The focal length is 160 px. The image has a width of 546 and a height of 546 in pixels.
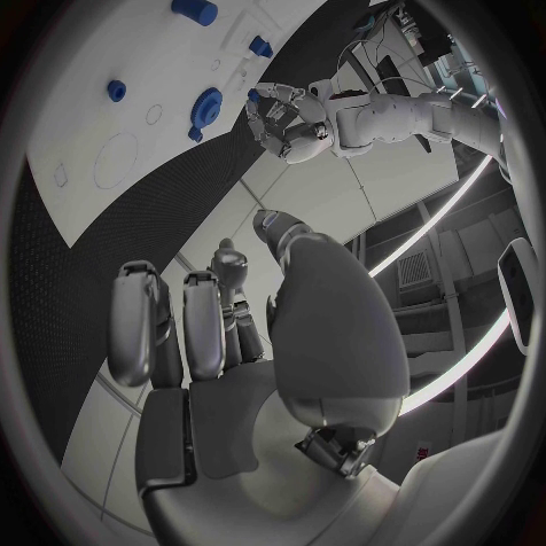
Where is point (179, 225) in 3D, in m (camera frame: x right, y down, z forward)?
(-0.351, -0.143, 0.504)

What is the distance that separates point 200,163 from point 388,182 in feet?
4.246

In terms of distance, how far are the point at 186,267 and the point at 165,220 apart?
0.830 m

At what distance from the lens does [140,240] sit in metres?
0.289

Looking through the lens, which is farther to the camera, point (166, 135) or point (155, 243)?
point (155, 243)

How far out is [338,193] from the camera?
1042 millimetres

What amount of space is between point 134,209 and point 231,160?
16.39 inches

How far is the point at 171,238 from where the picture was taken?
0.506 m

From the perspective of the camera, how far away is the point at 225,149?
0.403m

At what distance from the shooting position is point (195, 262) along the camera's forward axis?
111.3cm

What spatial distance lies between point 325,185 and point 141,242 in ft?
3.663

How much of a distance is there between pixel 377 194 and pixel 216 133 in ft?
3.975

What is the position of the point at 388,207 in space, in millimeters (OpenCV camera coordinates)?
(948, -430, 1016)

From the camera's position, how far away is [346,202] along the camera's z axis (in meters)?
1.067

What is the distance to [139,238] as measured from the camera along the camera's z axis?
277 millimetres

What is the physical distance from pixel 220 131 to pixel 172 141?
15.7 cm

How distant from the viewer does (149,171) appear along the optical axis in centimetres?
17.6

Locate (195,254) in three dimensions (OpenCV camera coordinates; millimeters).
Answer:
(-599, -117, 1100)

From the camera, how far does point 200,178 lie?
395 mm
